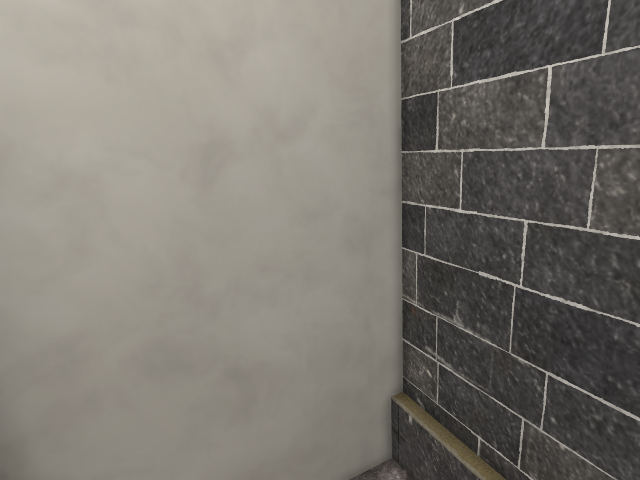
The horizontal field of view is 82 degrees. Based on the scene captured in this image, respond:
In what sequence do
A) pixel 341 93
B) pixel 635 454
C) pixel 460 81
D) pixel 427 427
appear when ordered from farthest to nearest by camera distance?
pixel 427 427
pixel 341 93
pixel 460 81
pixel 635 454

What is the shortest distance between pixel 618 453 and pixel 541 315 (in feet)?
0.81

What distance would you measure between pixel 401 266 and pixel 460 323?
0.786 feet

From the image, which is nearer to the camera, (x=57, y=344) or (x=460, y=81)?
(x=57, y=344)

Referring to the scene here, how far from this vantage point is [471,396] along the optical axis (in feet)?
2.99

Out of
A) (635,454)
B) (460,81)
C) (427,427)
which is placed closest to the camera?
(635,454)

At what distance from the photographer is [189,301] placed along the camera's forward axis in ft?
2.68

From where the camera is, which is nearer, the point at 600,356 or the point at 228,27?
the point at 600,356

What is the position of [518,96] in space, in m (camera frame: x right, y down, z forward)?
(0.367, -0.265, 0.680)

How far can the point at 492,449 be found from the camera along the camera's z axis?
0.88 meters

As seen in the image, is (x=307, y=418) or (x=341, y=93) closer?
(x=341, y=93)

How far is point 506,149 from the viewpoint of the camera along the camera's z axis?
71.8 cm

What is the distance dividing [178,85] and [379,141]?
496 mm

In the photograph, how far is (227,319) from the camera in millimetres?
864

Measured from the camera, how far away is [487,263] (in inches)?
31.61

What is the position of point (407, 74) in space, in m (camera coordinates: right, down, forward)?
(0.221, -0.418, 0.928)

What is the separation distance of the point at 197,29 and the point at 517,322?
2.864ft

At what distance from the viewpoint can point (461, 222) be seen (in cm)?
85.0

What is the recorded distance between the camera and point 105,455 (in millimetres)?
797

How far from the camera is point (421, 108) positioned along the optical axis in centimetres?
90.4

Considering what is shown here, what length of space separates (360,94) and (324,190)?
0.25 m

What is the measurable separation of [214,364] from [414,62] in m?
0.87

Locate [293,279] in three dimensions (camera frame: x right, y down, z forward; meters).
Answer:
(-0.067, 0.099, 0.923)
